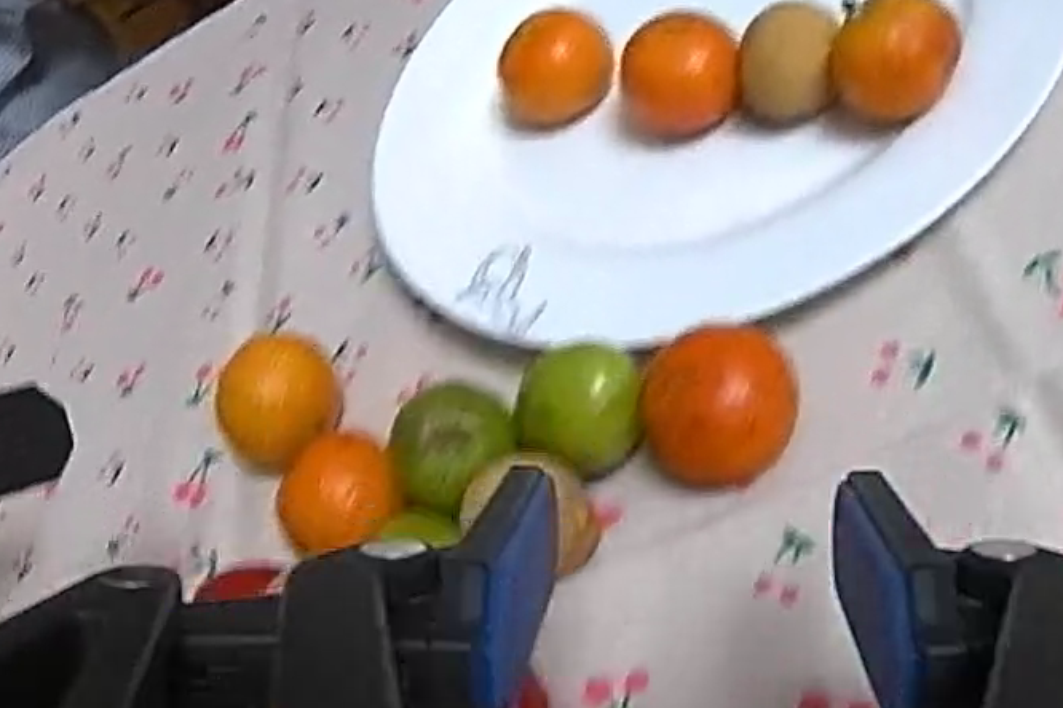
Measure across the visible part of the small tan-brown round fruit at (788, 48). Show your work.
Physical size ≈ 3.0 cm
Edge pixels: (782, 124), (793, 0)
Apparent size = √((793 − 782)² + (124 − 0)²) = 124 px
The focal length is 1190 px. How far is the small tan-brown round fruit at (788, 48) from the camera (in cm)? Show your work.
Distance from the camera = focal length × physical size ÷ apparent size = 1190 × 3.0 ÷ 124 = 28.8 cm
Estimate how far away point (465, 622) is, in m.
0.097
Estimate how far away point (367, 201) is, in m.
0.356
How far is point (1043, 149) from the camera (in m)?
0.260
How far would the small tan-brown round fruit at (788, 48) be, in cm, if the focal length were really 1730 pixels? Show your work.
Distance from the camera = focal length × physical size ÷ apparent size = 1730 × 3.0 ÷ 124 = 41.9 cm
